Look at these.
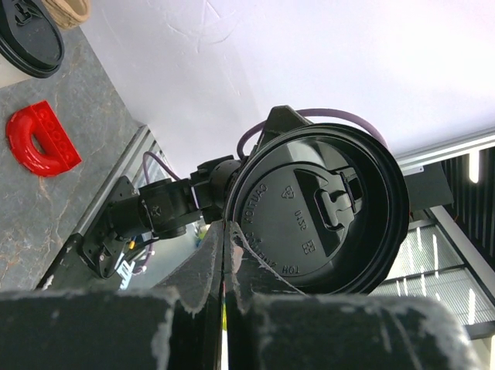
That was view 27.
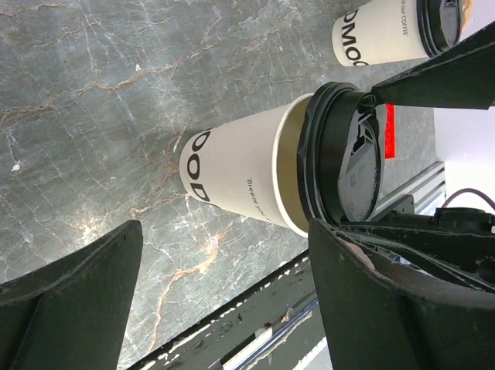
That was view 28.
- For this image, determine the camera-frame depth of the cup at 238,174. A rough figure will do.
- about 21 cm
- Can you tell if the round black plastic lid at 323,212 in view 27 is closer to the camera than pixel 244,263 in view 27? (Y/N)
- N
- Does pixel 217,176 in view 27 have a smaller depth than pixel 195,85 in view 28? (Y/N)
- N
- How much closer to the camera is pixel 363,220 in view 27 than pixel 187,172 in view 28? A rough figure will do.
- 8 cm
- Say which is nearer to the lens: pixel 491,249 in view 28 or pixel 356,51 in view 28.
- pixel 491,249 in view 28
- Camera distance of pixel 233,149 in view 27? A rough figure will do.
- about 82 cm
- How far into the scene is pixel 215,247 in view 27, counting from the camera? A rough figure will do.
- about 11 cm
